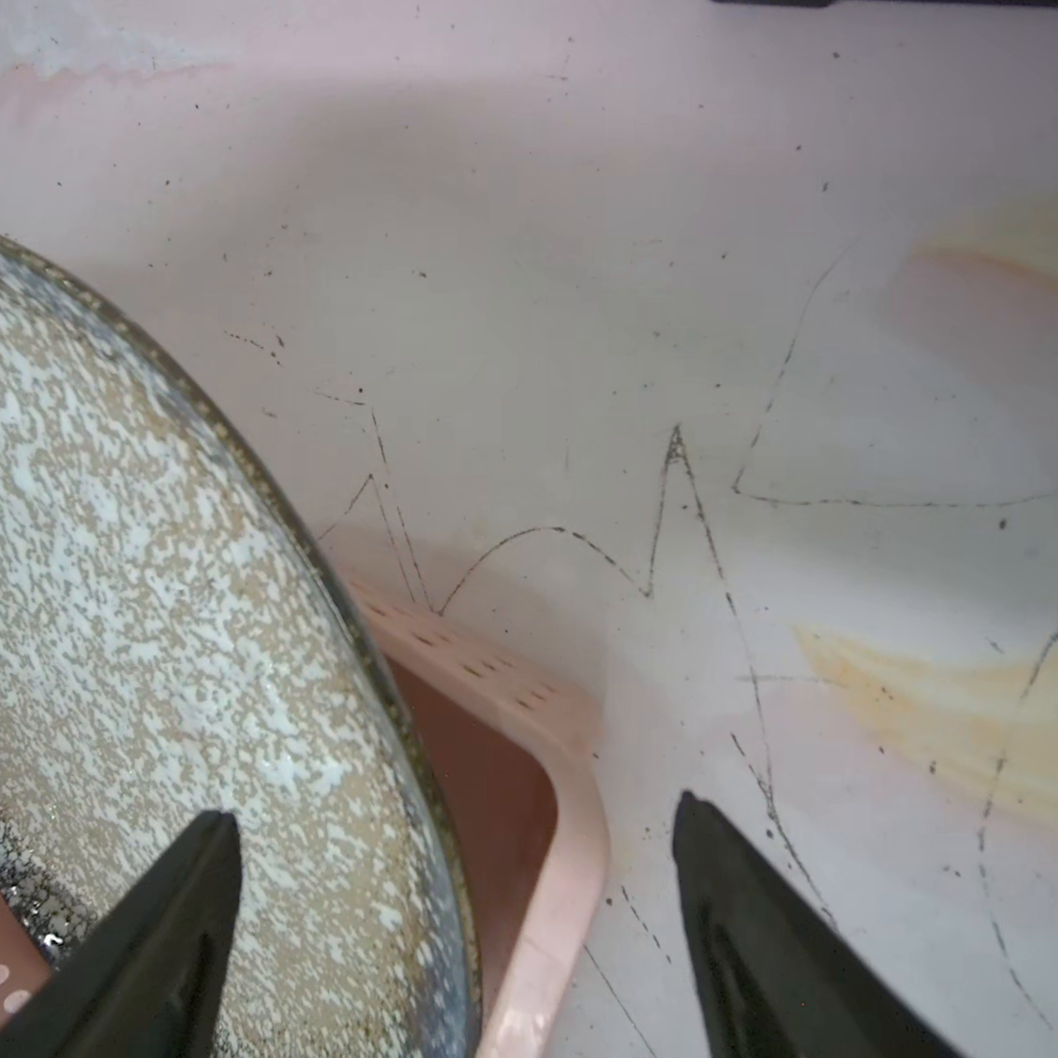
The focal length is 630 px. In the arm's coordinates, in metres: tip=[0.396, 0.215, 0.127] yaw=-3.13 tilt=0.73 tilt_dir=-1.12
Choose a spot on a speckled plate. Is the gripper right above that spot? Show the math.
Speckled plate: at (123, 663)
Spot straight below the gripper: (576, 724)
Offset right in the picture ≈ -0.108 m
Offset up in the picture ≈ 0.018 m
Picture right, in the arm's axes = (cos(yaw), sin(yaw)) = (cos(-3.13), sin(-3.13)) = (-1.000, -0.012)
Picture up, in the arm's axes = (-sin(yaw), cos(yaw)) = (0.012, -1.000)
Move = offset right × picture right + offset up × picture up = -0.108 × (-1.000, -0.012) + 0.018 × (0.012, -1.000) = (0.108, -0.017) m
Goal = tip + move = (0.396, 0.215) + (0.108, -0.017) = (0.504, 0.198) m
Length of the move = √(0.108² + (-0.017)²) = 0.109 m
Lined up (within 0.02 m)? 0.109 ≥ 0.02, so no
